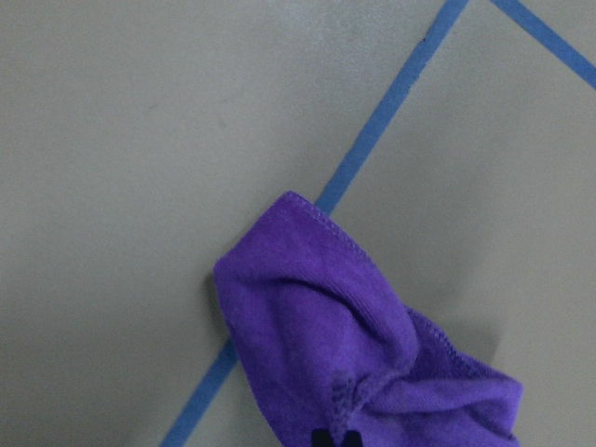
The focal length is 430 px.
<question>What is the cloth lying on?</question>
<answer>The cloth is lying on a flat grey surface, across one of its stripes.</answer>
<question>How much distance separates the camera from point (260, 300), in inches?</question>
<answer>7.6</answer>
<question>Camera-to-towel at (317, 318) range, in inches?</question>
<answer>7.2</answer>
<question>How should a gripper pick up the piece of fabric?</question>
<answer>Pinch a raised fold and lift gently.</answer>
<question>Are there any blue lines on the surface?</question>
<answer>Yes, there are.</answer>
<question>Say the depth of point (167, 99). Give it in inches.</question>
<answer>7.8</answer>
